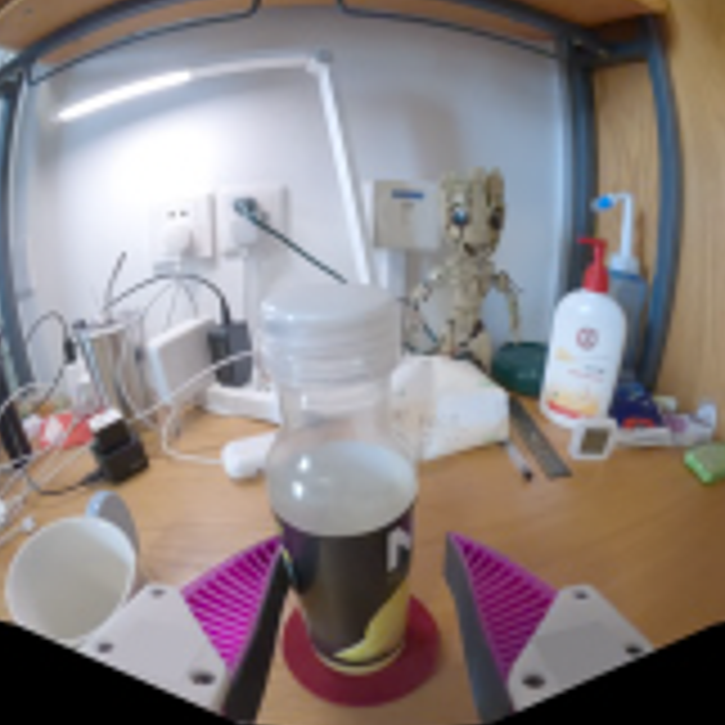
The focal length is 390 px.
Is distance camera to the wooden desk at (628, 533) smaller than 12 cm?
=> No.
From where the camera stands, is the white cup at (69, 569) or the surface at (362, 276) closer? Use a full sentence.
=> Checking the white cup at (69, 569) against the surface at (362, 276), the one with less depth is the white cup at (69, 569).
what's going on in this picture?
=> a gripper with purple ribbed fingers is reaching around a clear-topped bottle with a dark label on a cluttered wooden desk, with a mug, cables, a lamp and a figurine around it.
Range to the round red coaster at (367, 677)? Use a full sentence.
=> The range from the camera to the round red coaster at (367, 677) is 15.5 cm.
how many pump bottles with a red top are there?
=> just one
how far the wooden desk at (628, 533) from the white cup at (69, 569)
Reply in plain English.
=> Straight-line distance, the wooden desk at (628, 533) to the white cup at (69, 569): 37.8 cm.
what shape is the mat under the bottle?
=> it's round.
